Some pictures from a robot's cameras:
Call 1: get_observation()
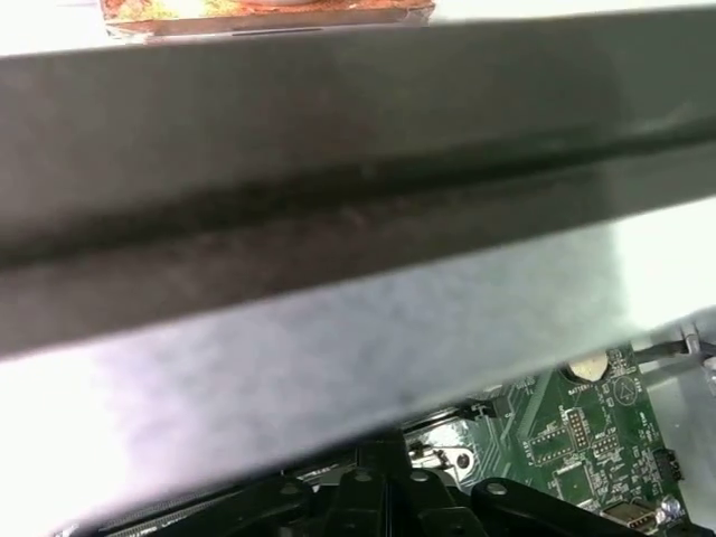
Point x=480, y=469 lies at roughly 17.3 centimeters from the camera.
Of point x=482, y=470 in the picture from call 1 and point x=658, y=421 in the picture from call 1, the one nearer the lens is point x=482, y=470 in the picture from call 1.
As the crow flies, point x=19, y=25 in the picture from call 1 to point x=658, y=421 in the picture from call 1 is 33.8 centimeters.
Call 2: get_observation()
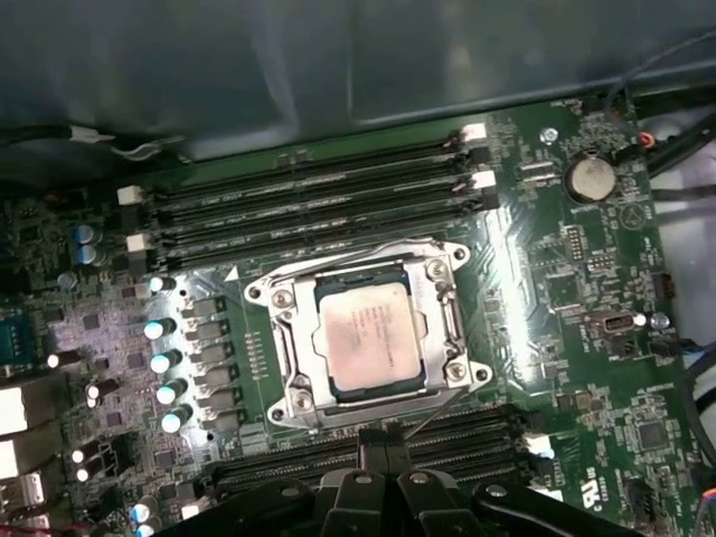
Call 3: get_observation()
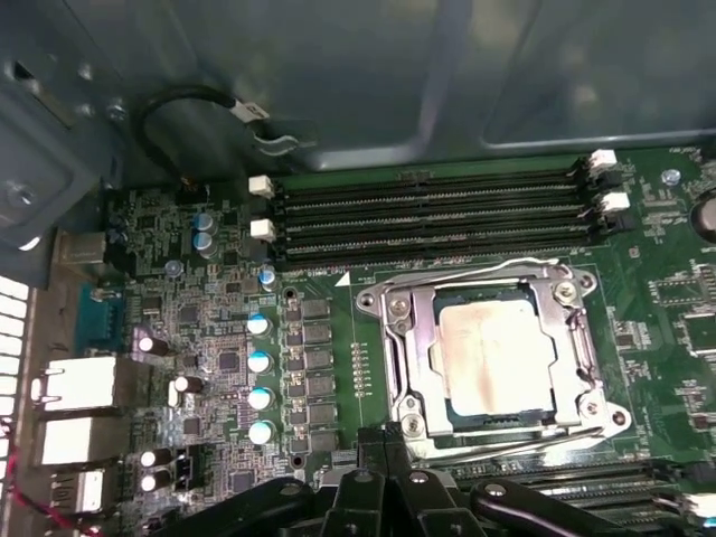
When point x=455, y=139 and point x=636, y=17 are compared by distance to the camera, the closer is point x=636, y=17.
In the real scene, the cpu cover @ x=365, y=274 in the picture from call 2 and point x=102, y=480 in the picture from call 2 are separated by 15.0 centimeters, point to point.
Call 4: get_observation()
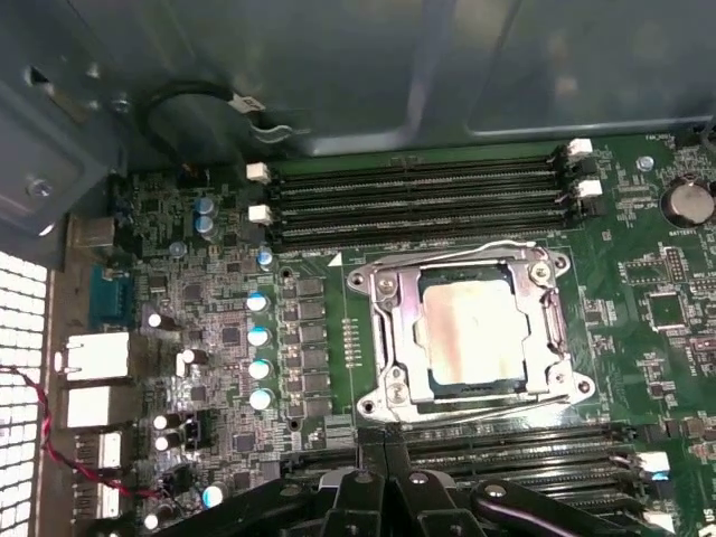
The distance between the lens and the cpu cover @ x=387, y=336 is 19.2 centimeters.
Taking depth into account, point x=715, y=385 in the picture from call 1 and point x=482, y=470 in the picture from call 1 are 14.4 centimeters apart.
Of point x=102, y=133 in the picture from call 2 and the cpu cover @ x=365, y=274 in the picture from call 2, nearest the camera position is point x=102, y=133 in the picture from call 2.
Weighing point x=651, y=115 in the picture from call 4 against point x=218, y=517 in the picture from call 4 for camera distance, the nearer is point x=218, y=517 in the picture from call 4.
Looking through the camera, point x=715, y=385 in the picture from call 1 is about 22.3 centimeters away.
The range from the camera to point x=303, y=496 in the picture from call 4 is 10.3 centimeters.
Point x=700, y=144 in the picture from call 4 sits 21.9 centimeters from the camera.
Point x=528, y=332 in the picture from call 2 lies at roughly 20.4 centimeters from the camera.
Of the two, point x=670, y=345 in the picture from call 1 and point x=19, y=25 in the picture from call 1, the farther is point x=670, y=345 in the picture from call 1.
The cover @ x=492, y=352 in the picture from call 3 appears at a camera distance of 17.3 centimeters.
